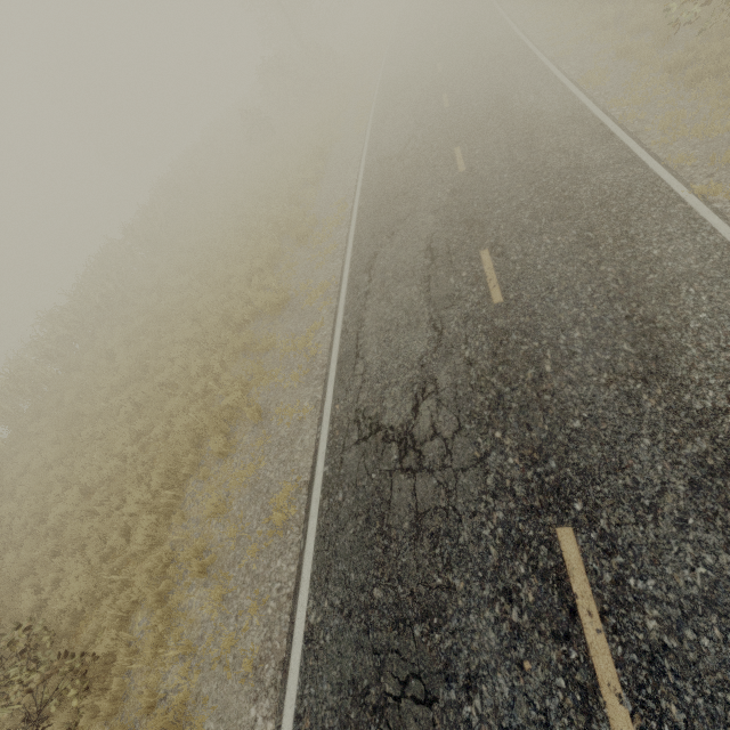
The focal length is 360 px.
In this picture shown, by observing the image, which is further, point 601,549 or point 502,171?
point 502,171

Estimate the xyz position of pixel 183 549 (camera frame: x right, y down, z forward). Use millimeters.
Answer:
(-3493, 3537, 7008)

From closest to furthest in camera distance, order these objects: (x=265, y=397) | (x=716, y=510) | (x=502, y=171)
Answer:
(x=716, y=510), (x=265, y=397), (x=502, y=171)

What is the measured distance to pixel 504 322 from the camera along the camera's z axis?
21.7 feet

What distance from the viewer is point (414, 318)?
7750mm

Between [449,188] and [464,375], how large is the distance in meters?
6.66

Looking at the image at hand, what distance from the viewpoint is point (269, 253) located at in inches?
512

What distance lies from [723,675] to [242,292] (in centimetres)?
1313

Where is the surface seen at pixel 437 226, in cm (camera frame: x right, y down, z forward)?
(189, -361, 950)

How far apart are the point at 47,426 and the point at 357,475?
12.5 m

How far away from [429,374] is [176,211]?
75.9 feet

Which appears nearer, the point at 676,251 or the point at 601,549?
the point at 601,549

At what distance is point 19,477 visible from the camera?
36.8ft

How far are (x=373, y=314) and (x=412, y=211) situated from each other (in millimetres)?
4026

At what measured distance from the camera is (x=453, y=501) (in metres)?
5.10

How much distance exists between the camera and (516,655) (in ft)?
12.7

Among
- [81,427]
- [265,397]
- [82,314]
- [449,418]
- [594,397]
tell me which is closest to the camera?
[594,397]

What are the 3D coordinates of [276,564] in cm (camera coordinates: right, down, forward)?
(-145, 326, 598)

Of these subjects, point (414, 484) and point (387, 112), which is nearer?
point (414, 484)

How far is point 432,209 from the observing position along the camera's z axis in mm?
10125

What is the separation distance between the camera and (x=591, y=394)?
5.18m

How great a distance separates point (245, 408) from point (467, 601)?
19.5 ft
